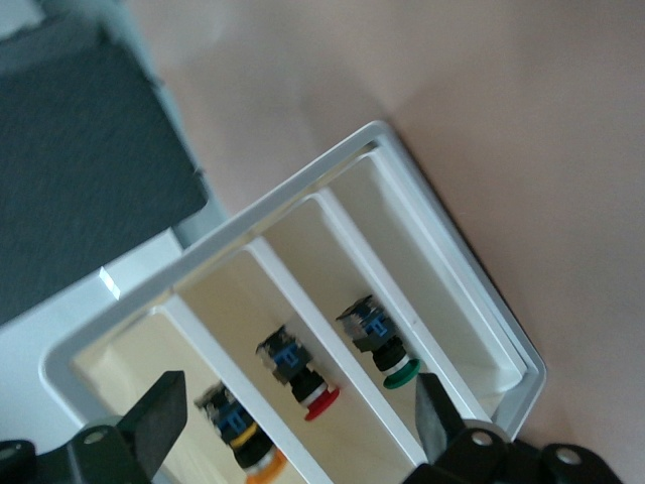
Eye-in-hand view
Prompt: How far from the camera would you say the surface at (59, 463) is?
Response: Measured from the camera, the surface at (59, 463) is 10.0 cm away.

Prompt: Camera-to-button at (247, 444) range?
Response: The button at (247, 444) appears at a camera distance of 27.8 cm.

